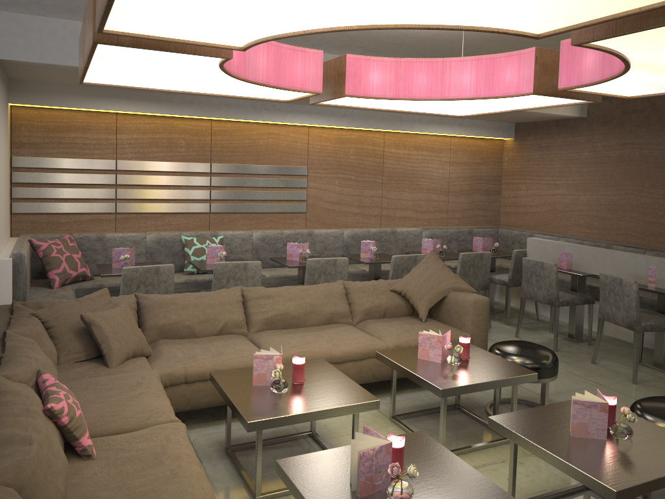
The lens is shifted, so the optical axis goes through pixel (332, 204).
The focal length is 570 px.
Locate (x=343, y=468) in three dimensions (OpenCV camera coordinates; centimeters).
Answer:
(4, 97, 210)

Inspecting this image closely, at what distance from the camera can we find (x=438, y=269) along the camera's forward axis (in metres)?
4.34

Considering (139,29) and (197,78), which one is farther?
(197,78)

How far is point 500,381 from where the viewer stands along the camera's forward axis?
3071 mm

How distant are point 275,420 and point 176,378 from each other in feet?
2.90

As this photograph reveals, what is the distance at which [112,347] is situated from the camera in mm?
3127

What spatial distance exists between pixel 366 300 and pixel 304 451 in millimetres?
1386

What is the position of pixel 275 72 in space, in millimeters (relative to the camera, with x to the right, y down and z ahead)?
(-283, -649, 2829)

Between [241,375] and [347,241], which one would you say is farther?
[347,241]

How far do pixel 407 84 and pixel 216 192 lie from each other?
3214 millimetres

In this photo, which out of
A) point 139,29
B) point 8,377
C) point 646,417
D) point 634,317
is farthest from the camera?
point 634,317

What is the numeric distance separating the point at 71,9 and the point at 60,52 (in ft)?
1.27

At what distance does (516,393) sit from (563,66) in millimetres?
1798

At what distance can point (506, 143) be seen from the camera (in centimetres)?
746

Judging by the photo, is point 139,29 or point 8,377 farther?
point 8,377

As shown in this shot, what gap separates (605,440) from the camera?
2394 mm

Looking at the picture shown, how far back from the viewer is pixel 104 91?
5.19m

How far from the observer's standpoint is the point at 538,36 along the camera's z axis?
1644 mm

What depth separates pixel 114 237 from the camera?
5320mm

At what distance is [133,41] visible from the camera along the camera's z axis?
6.42 ft

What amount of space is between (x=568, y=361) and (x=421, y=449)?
9.60ft

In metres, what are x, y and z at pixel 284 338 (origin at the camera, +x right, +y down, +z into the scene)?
(-0.31, 0.87, 3.72)

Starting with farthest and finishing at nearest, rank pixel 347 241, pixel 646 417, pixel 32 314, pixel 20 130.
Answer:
pixel 347 241 → pixel 20 130 → pixel 32 314 → pixel 646 417
